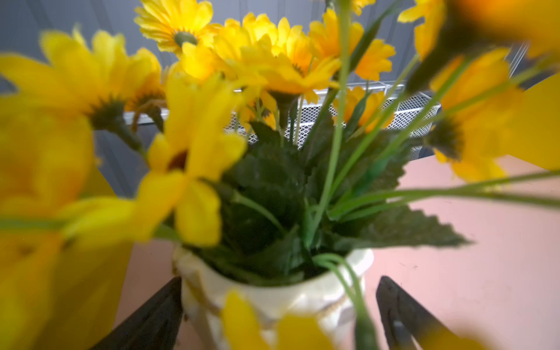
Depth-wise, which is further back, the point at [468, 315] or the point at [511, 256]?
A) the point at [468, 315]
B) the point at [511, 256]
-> B
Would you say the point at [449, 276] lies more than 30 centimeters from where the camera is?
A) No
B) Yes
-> A
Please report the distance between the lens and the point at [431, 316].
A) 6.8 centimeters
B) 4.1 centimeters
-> A
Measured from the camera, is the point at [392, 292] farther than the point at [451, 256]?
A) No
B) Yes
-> A
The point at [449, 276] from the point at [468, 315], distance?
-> 2.4 centimeters
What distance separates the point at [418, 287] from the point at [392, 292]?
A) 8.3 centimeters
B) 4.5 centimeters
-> A
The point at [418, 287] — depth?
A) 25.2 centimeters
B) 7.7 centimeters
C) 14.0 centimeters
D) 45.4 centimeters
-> C
